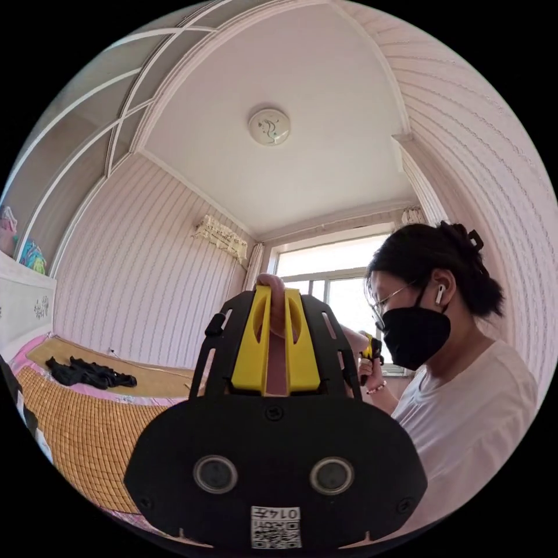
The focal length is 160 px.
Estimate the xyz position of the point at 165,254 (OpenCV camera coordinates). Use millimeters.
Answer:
(-1878, -500, 2225)

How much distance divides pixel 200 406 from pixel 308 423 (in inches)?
1.52

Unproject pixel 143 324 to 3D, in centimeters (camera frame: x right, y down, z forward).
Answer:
(-216.6, 60.1, 195.9)

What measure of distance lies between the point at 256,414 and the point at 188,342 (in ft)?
10.40

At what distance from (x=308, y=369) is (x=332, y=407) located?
2.1cm

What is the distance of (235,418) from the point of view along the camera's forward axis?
0.04 meters

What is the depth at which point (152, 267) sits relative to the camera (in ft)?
6.79

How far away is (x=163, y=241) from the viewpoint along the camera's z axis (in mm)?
2168

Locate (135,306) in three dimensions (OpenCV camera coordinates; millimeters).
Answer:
(-2223, 322, 1874)

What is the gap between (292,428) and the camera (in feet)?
0.14

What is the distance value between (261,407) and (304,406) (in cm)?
1.5

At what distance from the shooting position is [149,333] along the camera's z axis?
202.1 centimetres

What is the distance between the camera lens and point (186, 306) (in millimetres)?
2553

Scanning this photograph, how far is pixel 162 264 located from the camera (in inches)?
86.30

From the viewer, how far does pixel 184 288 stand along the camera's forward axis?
252.2 centimetres

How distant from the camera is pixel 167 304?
2.28 m

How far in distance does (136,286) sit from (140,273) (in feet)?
0.69
